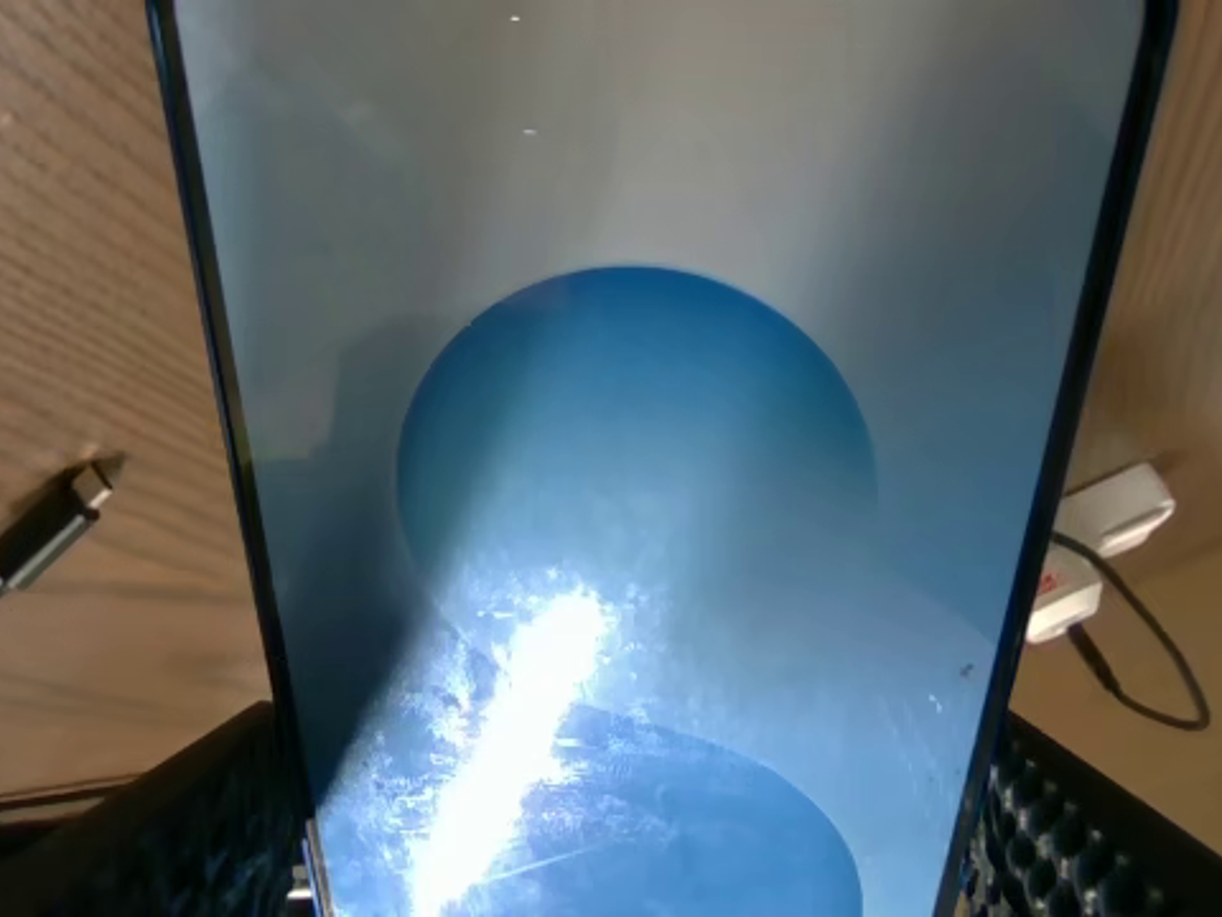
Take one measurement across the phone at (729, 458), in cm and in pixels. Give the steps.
True size ≈ 7.5 cm
Opposite edges: (232, 458), (1065, 458)
Size in pixels = 1065 - 232 = 833 px
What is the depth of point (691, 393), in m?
0.072
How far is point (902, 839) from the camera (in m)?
0.089
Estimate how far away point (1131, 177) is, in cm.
6.5
